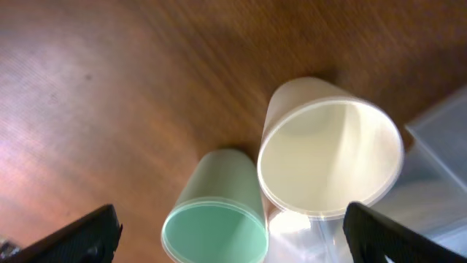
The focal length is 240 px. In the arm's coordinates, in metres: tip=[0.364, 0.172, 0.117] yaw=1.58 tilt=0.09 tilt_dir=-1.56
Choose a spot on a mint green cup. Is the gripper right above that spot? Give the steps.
Mint green cup: pixel (215, 220)
Where the gripper would land: (247, 108)
Offset right in the picture ≈ -0.024 m
Offset up in the picture ≈ -0.094 m
Picture right, in the arm's axes = (cos(yaw), sin(yaw)) = (cos(1.58), sin(1.58)) = (-0.009, 1.000)
Picture up, in the arm's axes = (-sin(yaw), cos(yaw)) = (-1.000, -0.009)
Move = offset right * picture right + offset up * picture up = -0.024 * (-0.009, 1.000) + (-0.094) * (-1.000, -0.009) = (0.094, -0.023) m
Goal = tip + move = (0.364, 0.172) + (0.094, -0.023) = (0.458, 0.149) m
Length of the move = sqrt(0.094^2 + (-0.023)^2) = 0.097 m
Lined up (within 0.02 m)? 0.097 >= 0.02, so no
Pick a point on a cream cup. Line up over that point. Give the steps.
Cream cup: pixel (328, 156)
Where the gripper would land: (247, 108)
Offset right in the picture ≈ 0.065 m
Offset up in the picture ≈ -0.024 m
Picture right, in the arm's axes = (cos(yaw), sin(yaw)) = (cos(1.58), sin(1.58)) = (-0.009, 1.000)
Picture up, in the arm's axes = (-sin(yaw), cos(yaw)) = (-1.000, -0.009)
Move = offset right * picture right + offset up * picture up = 0.065 * (-0.009, 1.000) + (-0.024) * (-1.000, -0.009) = (0.023, 0.065) m
Goal = tip + move = (0.364, 0.172) + (0.023, 0.065) = (0.387, 0.237) m
Length of the move = sqrt(0.023^2 + 0.065^2) = 0.069 m
Lined up before the move (within 0.02 m)? 0.069 >= 0.02, so no
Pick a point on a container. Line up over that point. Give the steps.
Container: pixel (445, 139)
Where the gripper would land: (247, 108)
Offset right in the picture ≈ 0.170 m
Offset up in the picture ≈ -0.019 m
Picture right, in the arm's axes = (cos(yaw), sin(yaw)) = (cos(1.58), sin(1.58)) = (-0.009, 1.000)
Picture up, in the arm's axes = (-sin(yaw), cos(yaw)) = (-1.000, -0.009)
Move = offset right * picture right + offset up * picture up = 0.170 * (-0.009, 1.000) + (-0.019) * (-1.000, -0.009) = (0.017, 0.170) m
Goal = tip + move = (0.364, 0.172) + (0.017, 0.170) = (0.381, 0.342) m
Length of the move = sqrt(0.017^2 + 0.170^2) = 0.171 m
Lined up before the move (within 0.02 m)? 0.171 >= 0.02, so no
